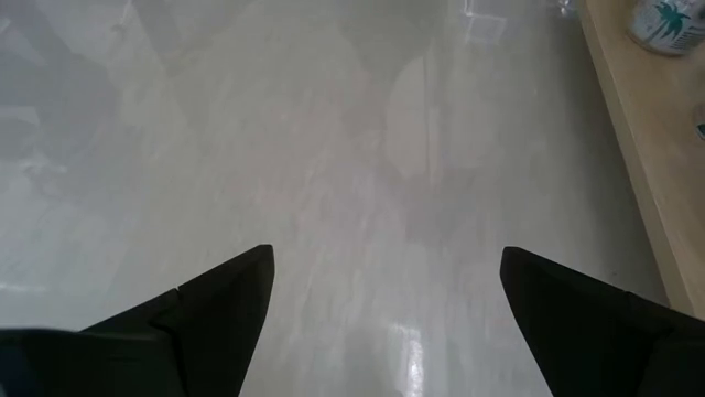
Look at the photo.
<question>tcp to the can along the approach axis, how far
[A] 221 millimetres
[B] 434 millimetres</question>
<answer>A</answer>
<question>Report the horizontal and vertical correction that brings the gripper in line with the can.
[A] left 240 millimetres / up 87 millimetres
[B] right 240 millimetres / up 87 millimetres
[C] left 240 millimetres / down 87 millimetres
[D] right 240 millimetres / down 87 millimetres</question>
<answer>B</answer>
